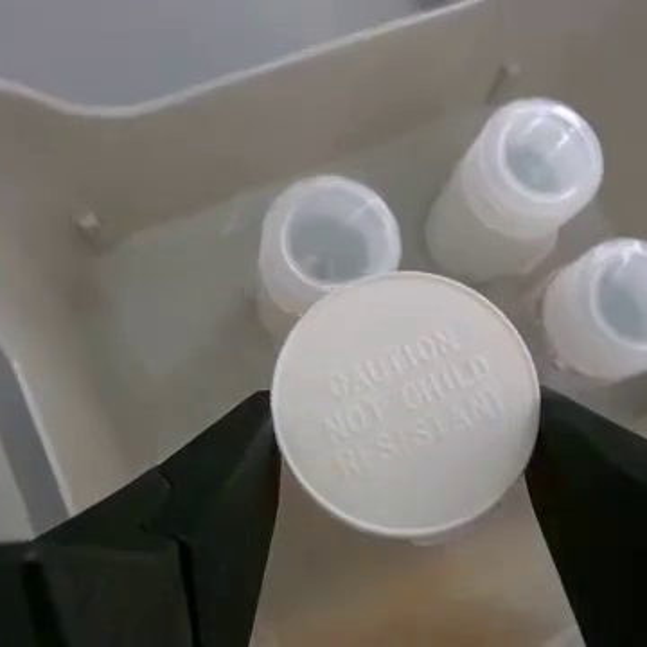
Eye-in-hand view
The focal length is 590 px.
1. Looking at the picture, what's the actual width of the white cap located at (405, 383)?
4.2 cm.
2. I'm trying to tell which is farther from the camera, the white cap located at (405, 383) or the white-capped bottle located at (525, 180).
The white-capped bottle.
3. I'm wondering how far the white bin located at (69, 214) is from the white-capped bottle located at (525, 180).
11.8 cm.
